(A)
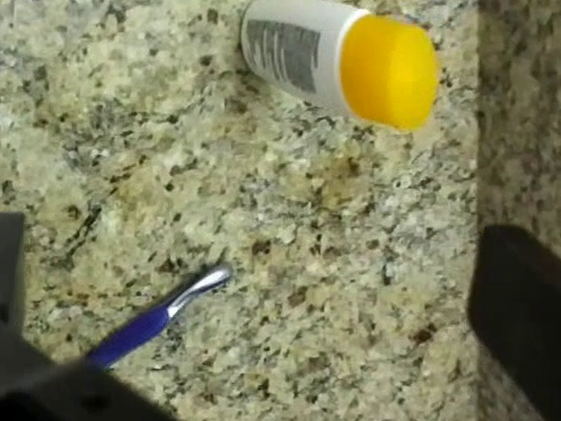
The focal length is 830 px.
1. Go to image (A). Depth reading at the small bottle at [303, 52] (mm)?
330
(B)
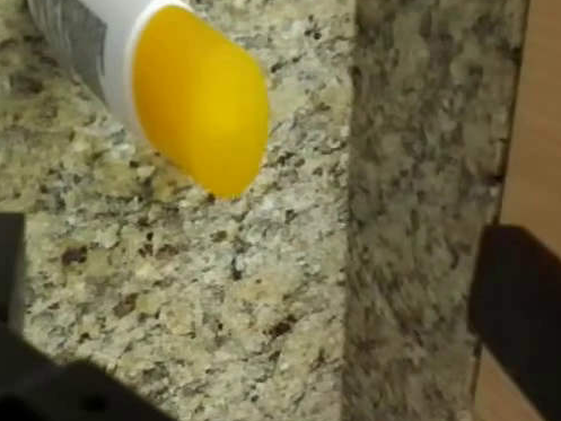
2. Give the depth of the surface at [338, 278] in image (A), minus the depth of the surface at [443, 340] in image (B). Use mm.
104
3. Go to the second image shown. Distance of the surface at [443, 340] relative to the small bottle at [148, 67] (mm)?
209
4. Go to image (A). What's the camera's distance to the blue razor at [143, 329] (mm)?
407
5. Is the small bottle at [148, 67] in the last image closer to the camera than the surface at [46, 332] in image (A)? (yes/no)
Yes
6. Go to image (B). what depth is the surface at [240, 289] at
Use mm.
374
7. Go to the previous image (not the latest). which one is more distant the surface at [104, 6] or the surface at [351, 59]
surface at [104, 6]
